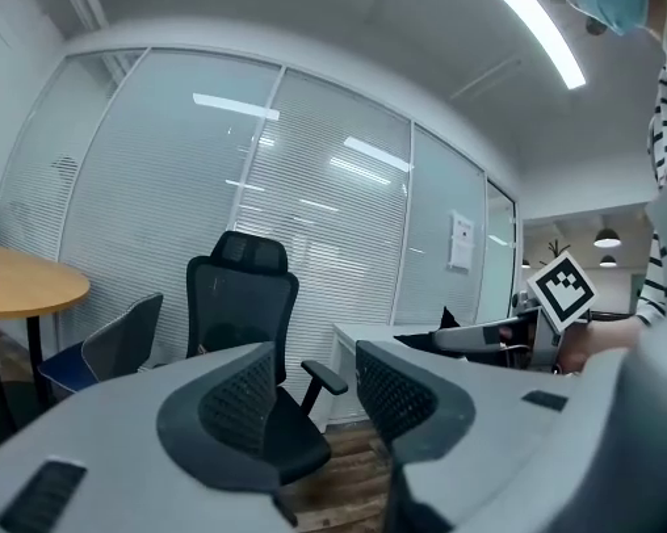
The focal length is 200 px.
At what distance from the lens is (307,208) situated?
3.627 feet

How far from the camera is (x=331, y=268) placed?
1.18 meters

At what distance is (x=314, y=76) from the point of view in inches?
41.32

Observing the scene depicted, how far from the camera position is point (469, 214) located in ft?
5.46

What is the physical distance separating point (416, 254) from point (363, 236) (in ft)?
1.55

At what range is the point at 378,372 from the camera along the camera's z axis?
0.280ft

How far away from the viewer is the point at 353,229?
1.22 meters

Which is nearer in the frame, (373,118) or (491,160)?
(373,118)

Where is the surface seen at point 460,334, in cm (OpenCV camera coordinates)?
(14.2, 7.8, 20.0)

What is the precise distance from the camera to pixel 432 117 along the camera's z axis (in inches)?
58.50

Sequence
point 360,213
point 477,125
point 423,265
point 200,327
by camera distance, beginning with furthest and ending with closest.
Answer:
point 477,125, point 423,265, point 360,213, point 200,327

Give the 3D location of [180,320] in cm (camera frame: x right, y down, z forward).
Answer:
(-79.8, 30.6, 87.3)

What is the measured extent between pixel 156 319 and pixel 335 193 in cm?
117.9

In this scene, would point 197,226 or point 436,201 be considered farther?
point 436,201

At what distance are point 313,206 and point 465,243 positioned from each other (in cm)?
143.6

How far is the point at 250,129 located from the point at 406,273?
1.40 m

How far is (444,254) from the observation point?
5.033 feet
